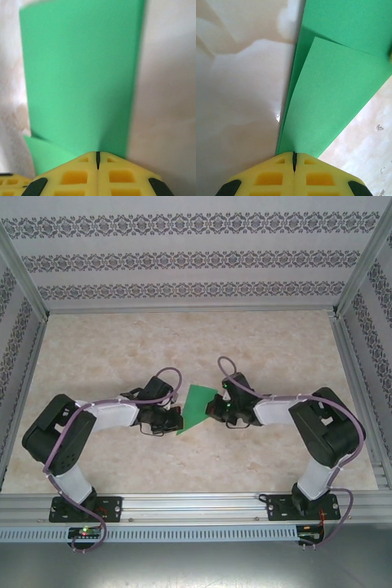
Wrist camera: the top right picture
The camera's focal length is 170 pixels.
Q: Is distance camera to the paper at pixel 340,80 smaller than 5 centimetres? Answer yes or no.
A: no
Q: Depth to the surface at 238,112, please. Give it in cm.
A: The estimated depth of the surface at 238,112 from the camera is 7.1 centimetres.
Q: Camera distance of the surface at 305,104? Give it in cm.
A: In this image, the depth of the surface at 305,104 is roughly 8.8 centimetres.
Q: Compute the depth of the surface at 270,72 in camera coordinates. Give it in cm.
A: The z-distance from the camera to the surface at 270,72 is 7.4 centimetres.
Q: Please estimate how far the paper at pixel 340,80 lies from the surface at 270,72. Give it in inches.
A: As the crow flies, the paper at pixel 340,80 to the surface at 270,72 is 1.7 inches.
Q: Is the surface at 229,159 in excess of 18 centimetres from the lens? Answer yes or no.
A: no
